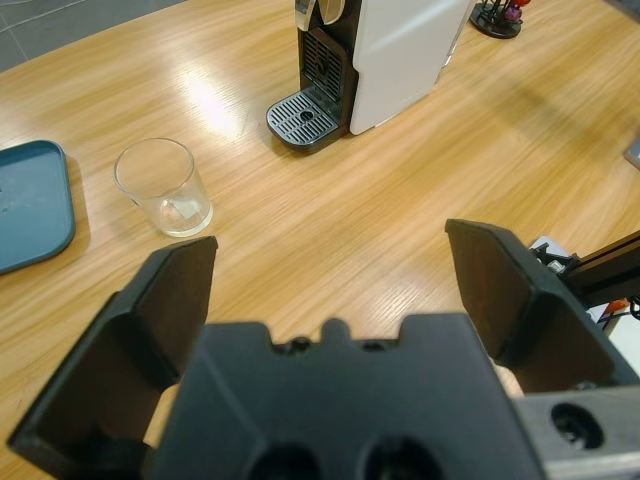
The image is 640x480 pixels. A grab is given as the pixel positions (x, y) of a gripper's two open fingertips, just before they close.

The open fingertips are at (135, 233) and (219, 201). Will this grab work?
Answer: No

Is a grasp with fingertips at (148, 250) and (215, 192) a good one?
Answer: No

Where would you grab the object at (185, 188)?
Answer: [[121, 202], [204, 163]]

